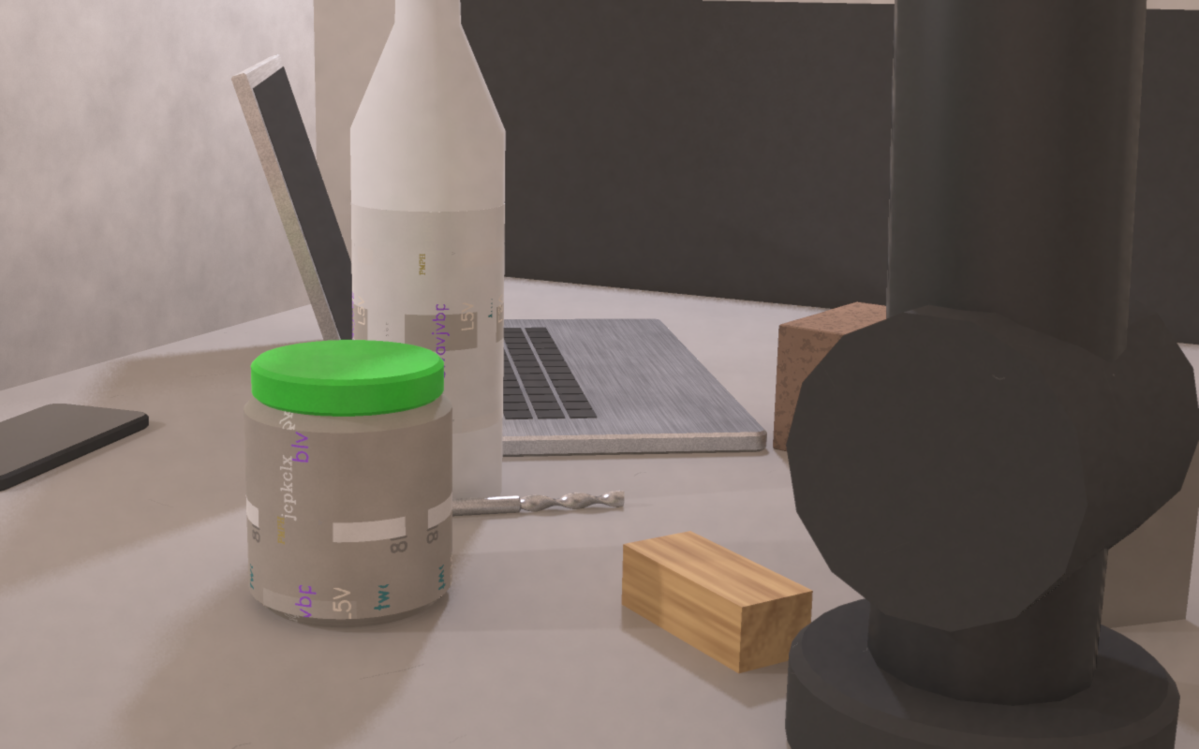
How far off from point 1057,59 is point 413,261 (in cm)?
37.0

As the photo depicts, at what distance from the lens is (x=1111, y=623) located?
2.095ft

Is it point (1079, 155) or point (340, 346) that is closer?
point (1079, 155)

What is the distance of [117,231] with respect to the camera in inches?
50.38

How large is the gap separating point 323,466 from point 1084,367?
0.957ft

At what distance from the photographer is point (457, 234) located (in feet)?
2.420

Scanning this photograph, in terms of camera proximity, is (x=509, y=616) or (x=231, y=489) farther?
(x=231, y=489)

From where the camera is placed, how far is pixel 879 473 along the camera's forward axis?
0.471 meters

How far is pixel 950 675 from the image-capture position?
486 millimetres

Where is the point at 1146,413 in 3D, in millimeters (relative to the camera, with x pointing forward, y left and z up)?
(474, -168, -12)

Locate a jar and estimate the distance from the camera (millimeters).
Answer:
[348,481], 601 millimeters

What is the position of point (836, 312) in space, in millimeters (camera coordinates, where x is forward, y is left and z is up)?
(916, -141, 37)

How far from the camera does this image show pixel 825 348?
0.861m

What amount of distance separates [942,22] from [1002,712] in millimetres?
212

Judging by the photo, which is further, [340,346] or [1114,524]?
[340,346]

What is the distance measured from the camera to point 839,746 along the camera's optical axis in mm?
487

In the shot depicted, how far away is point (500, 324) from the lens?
774mm

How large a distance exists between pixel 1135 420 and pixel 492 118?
1.240 ft

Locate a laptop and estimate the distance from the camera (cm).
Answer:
(544, 360), 104.6 cm
